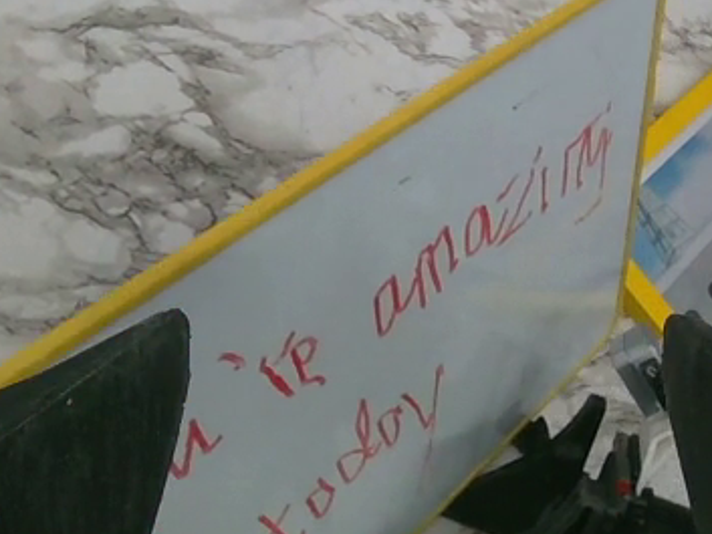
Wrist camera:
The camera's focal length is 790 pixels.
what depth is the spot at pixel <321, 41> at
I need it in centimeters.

56.1cm

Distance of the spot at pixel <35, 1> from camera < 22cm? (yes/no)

no

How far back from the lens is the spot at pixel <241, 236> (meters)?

0.221m

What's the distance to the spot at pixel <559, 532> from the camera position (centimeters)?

35.3cm

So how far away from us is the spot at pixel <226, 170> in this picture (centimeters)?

51.3cm

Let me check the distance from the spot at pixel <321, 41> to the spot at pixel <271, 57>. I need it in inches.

1.6in

